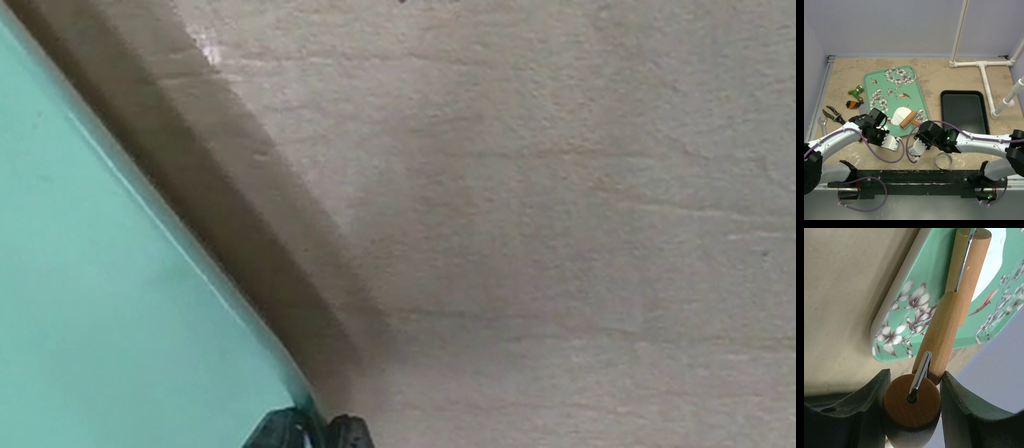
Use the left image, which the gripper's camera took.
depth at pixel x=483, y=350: 156 millimetres
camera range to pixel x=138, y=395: 168 millimetres
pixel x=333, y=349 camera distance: 160 millimetres
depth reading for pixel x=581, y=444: 163 millimetres
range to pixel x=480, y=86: 134 millimetres
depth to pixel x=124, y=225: 151 millimetres
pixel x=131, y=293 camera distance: 157 millimetres
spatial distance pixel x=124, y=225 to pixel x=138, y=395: 36 millimetres
